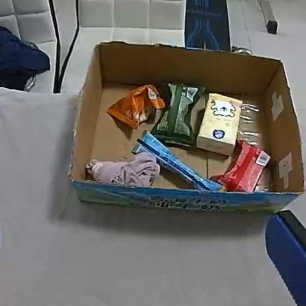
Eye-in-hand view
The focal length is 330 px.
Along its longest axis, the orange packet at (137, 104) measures 8.2 cm.
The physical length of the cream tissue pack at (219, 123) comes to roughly 9.7 cm.
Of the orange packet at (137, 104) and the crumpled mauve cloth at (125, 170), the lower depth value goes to the crumpled mauve cloth.
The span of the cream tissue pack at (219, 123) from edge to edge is 6.1 cm.
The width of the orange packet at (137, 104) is 5.6 cm.
